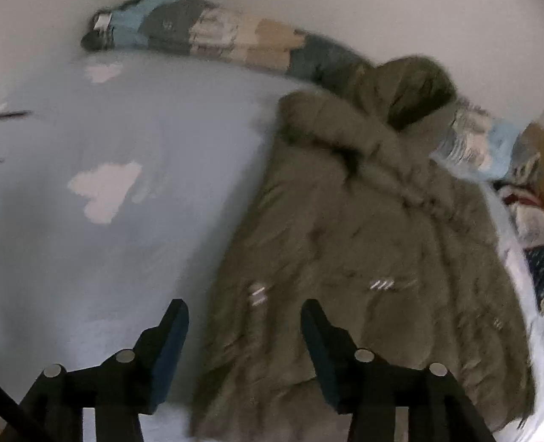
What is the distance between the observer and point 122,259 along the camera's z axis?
8.68 inches

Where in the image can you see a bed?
[162, 208]

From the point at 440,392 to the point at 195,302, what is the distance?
0.206 m

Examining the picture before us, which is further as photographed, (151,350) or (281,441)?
(281,441)

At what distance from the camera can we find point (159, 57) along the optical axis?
0.553 m

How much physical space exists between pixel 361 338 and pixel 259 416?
109 millimetres

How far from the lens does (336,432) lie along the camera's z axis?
144 millimetres

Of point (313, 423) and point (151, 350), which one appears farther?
point (313, 423)

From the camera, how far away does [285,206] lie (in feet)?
0.868

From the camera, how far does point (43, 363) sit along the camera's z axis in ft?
0.436

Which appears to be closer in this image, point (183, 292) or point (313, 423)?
point (313, 423)

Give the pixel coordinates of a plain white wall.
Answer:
(290, 0)

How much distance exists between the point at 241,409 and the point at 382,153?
0.338 meters

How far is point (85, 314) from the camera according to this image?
17.6cm

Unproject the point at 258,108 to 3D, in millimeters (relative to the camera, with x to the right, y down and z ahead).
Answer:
(-22, -218, 474)

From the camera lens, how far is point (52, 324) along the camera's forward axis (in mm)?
157

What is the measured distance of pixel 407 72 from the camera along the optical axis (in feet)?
1.654

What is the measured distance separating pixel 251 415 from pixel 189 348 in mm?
82

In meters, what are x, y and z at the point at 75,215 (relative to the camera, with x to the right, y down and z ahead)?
(-0.215, -0.010, 0.229)
